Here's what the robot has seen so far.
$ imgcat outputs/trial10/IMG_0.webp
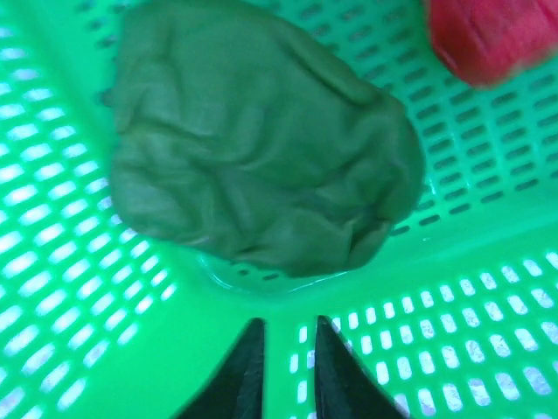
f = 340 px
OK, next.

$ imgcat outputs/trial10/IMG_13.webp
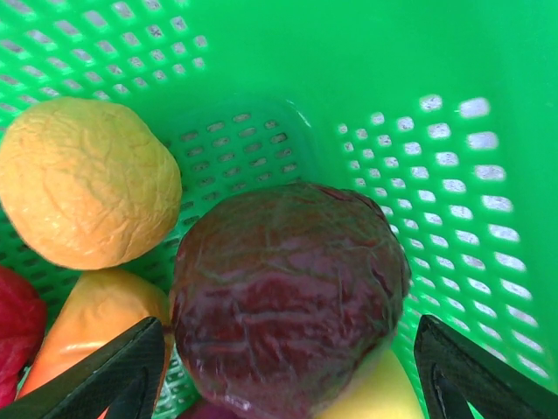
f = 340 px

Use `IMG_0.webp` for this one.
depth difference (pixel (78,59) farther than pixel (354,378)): 7.0 centimeters
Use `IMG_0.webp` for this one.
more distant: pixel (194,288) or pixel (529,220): pixel (194,288)
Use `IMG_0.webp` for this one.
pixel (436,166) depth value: 12.7 centimeters
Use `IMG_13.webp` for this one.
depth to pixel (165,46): 10.5 centimeters
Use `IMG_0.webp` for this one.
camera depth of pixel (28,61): 12.7 centimeters
